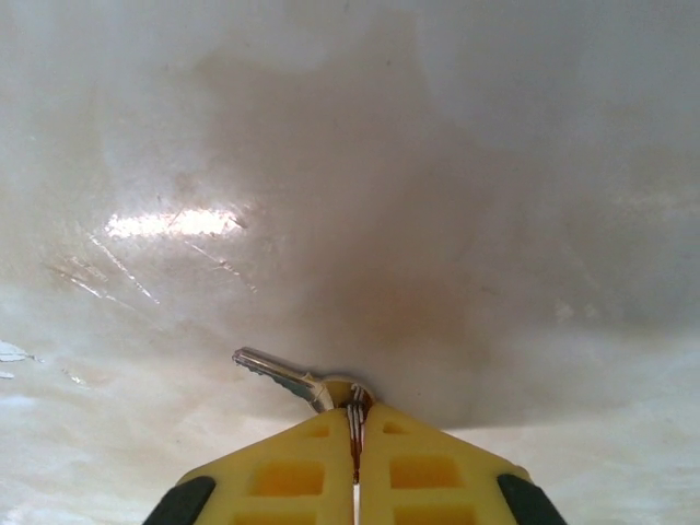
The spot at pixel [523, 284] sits 7 cm from the camera.
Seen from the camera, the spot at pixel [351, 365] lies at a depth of 8 cm.
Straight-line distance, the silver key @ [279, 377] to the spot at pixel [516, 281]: 5 cm.
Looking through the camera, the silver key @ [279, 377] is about 9 cm away.
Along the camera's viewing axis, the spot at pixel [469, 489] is 6 cm out.
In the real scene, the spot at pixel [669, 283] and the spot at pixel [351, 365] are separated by 6 cm, point to point.
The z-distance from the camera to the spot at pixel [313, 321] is 8 cm.
